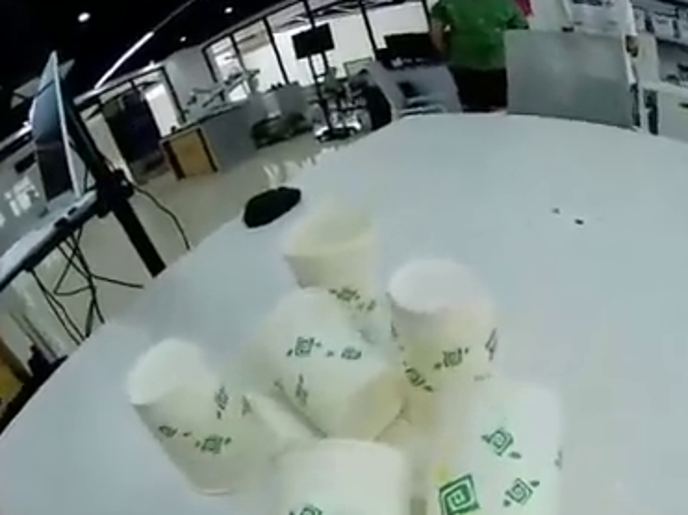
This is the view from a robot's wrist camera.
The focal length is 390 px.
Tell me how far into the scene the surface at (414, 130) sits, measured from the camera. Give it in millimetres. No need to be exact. 901
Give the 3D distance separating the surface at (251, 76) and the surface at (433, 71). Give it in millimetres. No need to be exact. 2471
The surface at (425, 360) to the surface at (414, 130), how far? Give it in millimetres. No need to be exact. 805
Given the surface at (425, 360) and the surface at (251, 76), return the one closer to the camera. surface at (425, 360)
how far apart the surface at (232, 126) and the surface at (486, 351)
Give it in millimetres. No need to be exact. 5114
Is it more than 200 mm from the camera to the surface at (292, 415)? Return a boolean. True
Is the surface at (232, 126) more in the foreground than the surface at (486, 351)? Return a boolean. False
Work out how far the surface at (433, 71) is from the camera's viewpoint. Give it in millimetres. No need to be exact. 3728
